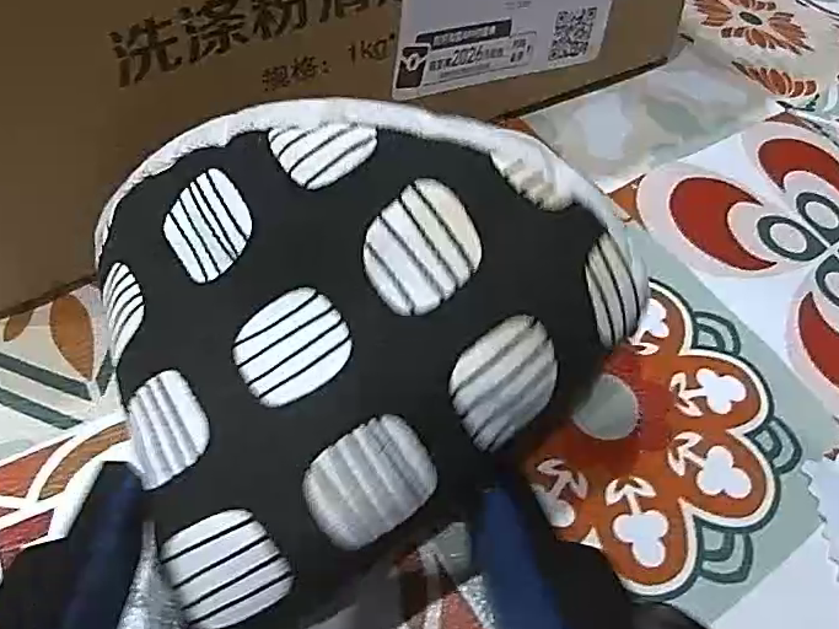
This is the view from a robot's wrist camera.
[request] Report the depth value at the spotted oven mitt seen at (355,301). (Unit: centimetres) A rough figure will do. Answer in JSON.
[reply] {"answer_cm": 10}
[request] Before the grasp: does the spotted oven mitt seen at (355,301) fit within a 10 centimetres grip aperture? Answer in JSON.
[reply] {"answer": true}
